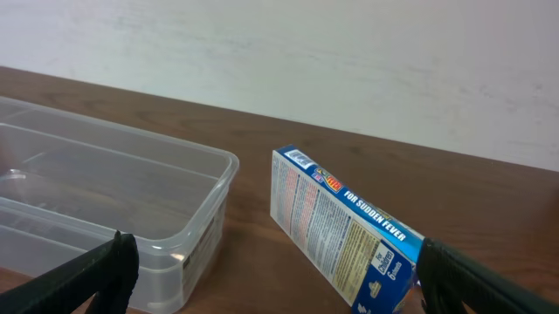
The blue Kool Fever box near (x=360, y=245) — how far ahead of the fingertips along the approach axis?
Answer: 10.9 centimetres
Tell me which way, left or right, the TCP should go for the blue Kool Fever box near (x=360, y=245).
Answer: right
